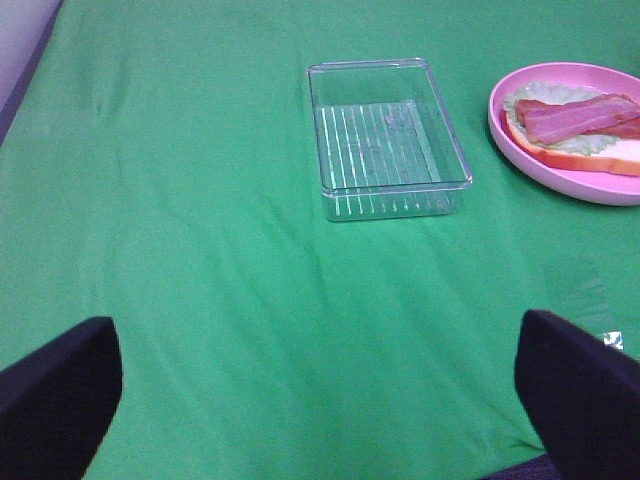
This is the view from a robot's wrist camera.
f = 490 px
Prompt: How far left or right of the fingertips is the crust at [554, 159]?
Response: right: 23.7 cm

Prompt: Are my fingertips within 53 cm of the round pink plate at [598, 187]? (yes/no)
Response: yes

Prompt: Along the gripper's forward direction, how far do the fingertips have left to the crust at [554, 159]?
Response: 37.1 cm

